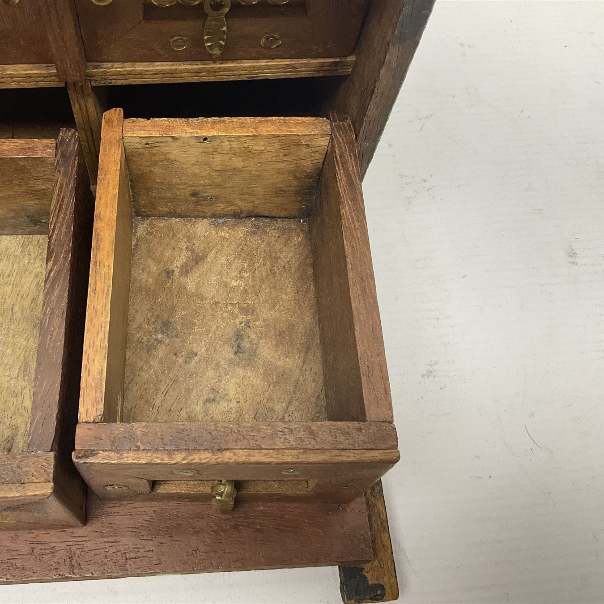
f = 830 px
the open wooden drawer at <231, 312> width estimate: 11.4 cm
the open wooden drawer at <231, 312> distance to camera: 34.7 cm
